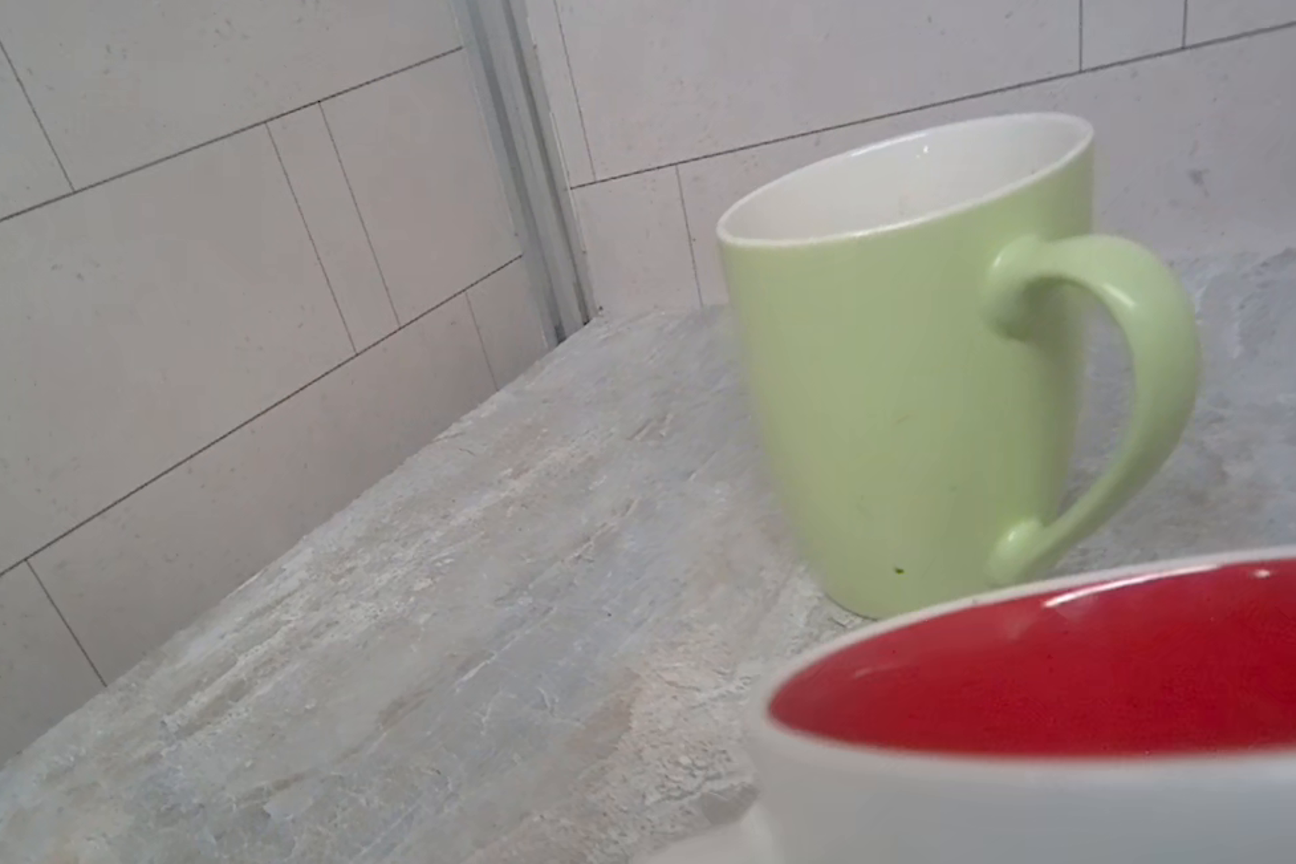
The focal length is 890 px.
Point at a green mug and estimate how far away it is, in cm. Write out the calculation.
Pixel: (917, 264)
Edges: (757, 419), (1183, 292)
Size in pixels = sqrt((1183 - 757)^2 + (419 - 292)^2) = 445 px
Actual size ≈ 9.2 cm
Distance from the camera = focal length * actual size / size in pixels = 890 * 9.2 / 445 = 18.4 cm
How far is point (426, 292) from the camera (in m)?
0.530
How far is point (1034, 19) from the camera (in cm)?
41.3
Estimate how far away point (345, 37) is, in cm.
47.4
